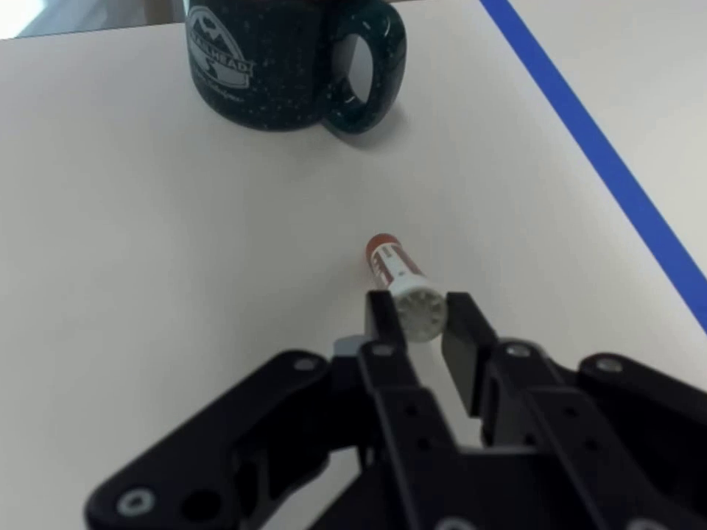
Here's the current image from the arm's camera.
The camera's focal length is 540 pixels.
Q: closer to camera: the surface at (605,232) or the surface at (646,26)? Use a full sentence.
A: Of the surface at (605,232) and the surface at (646,26), the lower depth value goes to the surface at (605,232).
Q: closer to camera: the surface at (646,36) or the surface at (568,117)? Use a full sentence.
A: Of the surface at (646,36) and the surface at (568,117), the lower depth value goes to the surface at (568,117).
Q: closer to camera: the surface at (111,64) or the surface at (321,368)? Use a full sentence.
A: Of the surface at (111,64) and the surface at (321,368), the lower depth value goes to the surface at (321,368).
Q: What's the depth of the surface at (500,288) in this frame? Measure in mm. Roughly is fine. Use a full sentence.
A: The range from the camera to the surface at (500,288) is 290 mm.
